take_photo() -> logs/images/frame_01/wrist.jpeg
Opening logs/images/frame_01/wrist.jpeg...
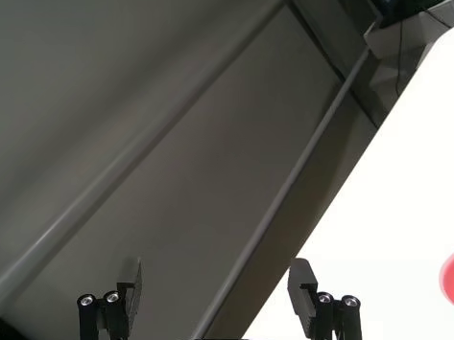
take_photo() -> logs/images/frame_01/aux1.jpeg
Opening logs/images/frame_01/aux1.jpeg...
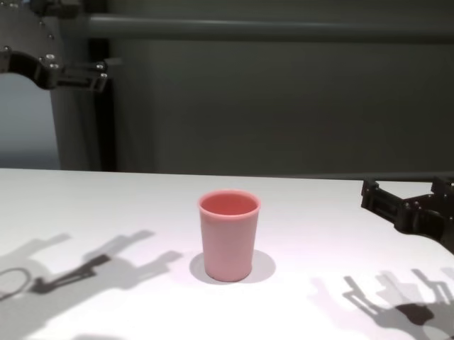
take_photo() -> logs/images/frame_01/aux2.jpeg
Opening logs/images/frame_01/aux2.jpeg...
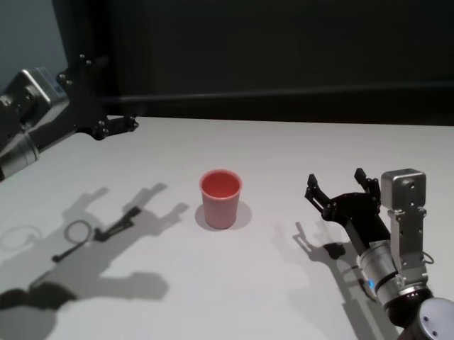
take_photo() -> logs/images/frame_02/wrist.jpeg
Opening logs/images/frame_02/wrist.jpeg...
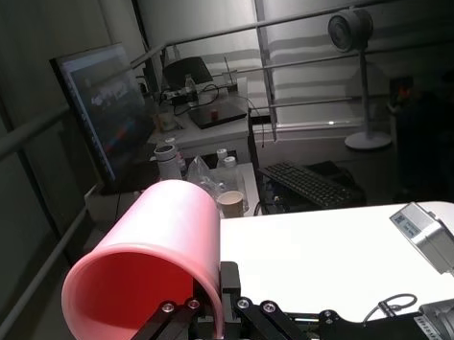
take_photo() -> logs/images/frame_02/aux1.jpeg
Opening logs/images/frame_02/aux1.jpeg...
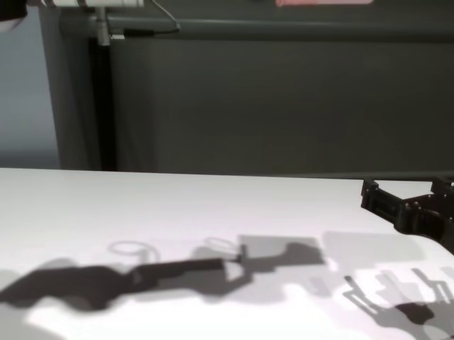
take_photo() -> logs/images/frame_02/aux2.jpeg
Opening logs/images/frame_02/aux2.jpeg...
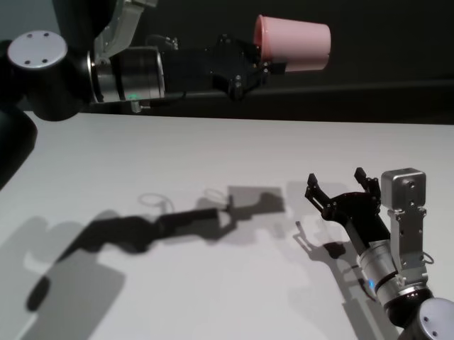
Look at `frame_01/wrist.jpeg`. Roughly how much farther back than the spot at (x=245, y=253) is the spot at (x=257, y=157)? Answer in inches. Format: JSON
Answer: {"result_in": 12.6}
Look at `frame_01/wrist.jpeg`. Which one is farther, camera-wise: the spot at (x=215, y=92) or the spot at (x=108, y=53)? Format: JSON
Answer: {"result": "spot at (x=215, y=92)"}
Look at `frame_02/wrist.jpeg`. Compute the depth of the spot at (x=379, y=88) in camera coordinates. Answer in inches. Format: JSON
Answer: {"result_in": 131.2}
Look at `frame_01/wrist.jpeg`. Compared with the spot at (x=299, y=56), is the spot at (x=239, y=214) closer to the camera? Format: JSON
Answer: {"result": true}
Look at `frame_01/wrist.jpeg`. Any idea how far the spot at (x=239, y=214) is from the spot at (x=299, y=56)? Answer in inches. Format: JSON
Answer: {"result_in": 25.6}
